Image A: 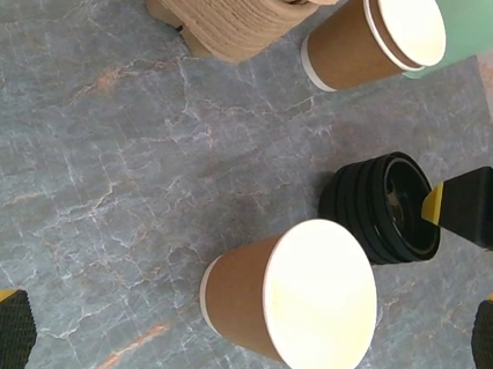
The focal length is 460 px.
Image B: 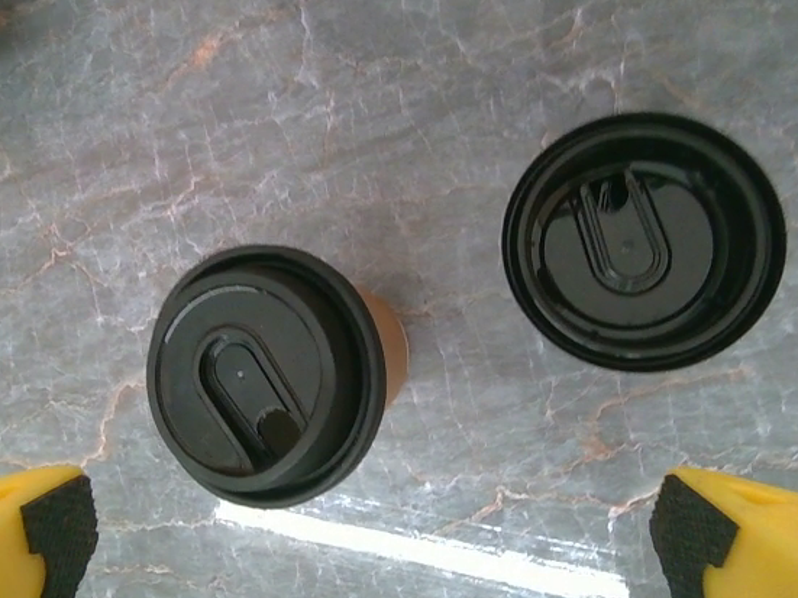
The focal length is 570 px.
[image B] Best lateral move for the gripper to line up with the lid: right.
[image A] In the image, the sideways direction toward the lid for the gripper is right.
